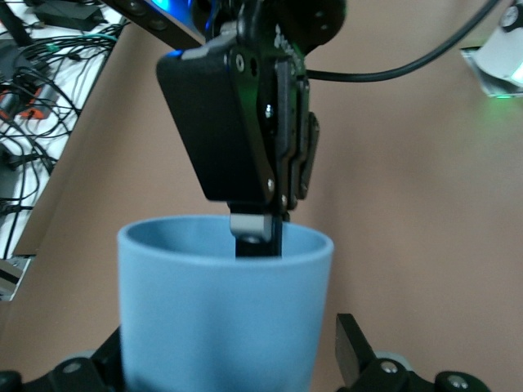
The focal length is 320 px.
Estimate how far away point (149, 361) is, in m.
0.112
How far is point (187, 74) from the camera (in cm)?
13.1
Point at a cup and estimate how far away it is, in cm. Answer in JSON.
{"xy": [215, 322], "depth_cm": 10.8}
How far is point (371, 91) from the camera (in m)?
0.732
